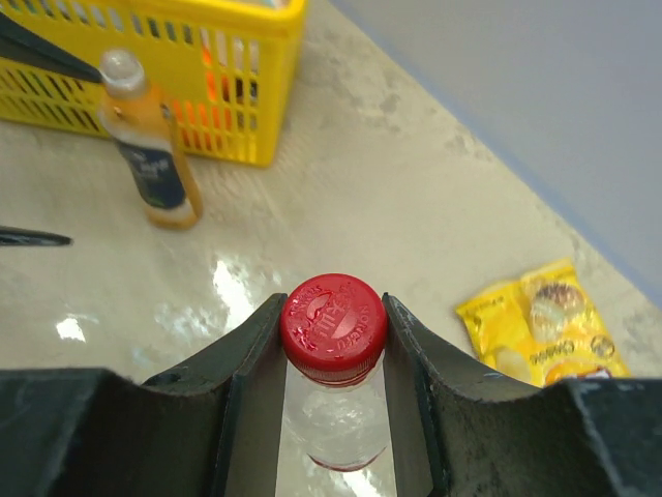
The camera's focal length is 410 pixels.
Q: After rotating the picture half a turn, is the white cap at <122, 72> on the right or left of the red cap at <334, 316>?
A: right
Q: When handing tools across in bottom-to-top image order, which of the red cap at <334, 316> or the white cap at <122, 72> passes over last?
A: the white cap
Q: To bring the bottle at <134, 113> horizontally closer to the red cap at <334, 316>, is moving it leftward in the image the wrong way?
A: yes
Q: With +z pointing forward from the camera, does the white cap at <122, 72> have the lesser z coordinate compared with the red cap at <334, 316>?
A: no
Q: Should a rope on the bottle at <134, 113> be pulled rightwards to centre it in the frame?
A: yes
